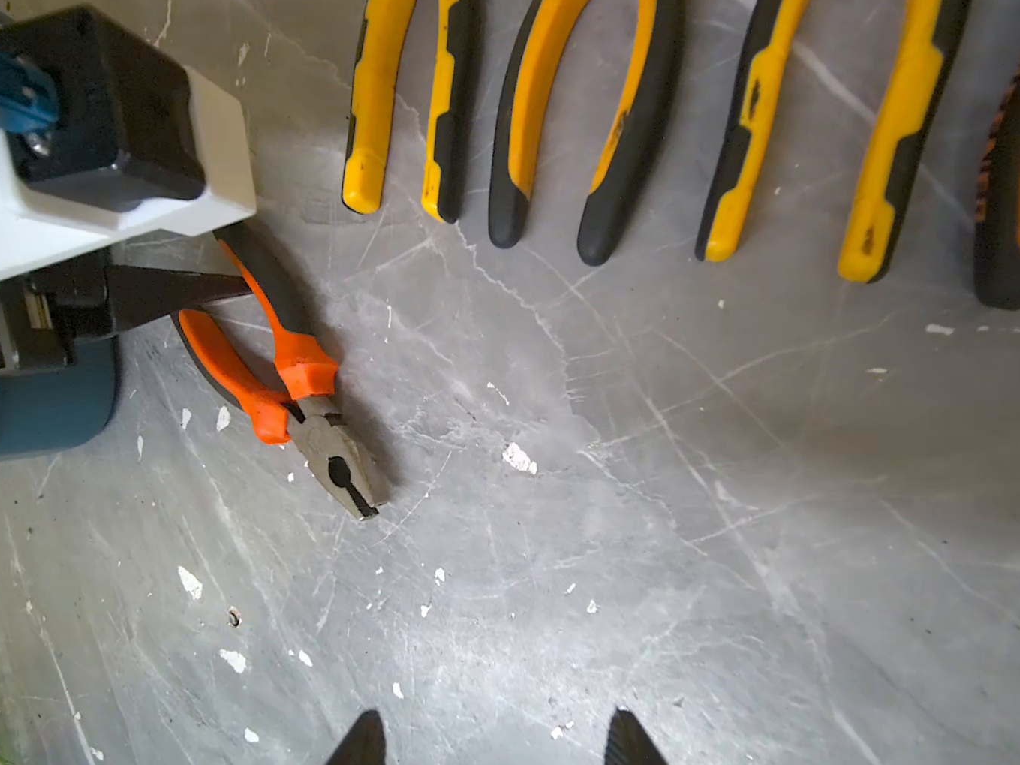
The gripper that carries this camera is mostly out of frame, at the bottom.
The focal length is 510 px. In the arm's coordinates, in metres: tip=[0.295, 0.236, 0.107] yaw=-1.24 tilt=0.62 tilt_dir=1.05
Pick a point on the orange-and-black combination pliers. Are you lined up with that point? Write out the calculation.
Orange-and-black combination pliers: pixel (1012, 230)
Where the gripper would land, going straight down: (603, 597)
Gap right in the image ≈ 0.103 m
Gap up in the image ≈ 0.102 m
Image right, in the arm's axes = (cos(yaw), sin(yaw)) = (cos(-1.24), sin(-1.24)) = (0.325, -0.946)
Image up, in the arm's axes = (-sin(yaw), cos(yaw)) = (0.946, 0.325)
Move = gap right × image right + gap up × image up = 0.103 × (0.325, -0.946) + 0.102 × (0.946, 0.325) = (0.130, -0.064) m
Target = tip + move = (0.295, 0.236) + (0.130, -0.064) = (0.425, 0.172) m
Length of the move = √(0.130² + (-0.064)²) = 0.145 m
Lined up (within 0.02 m)? 0.145 ≥ 0.02, so no
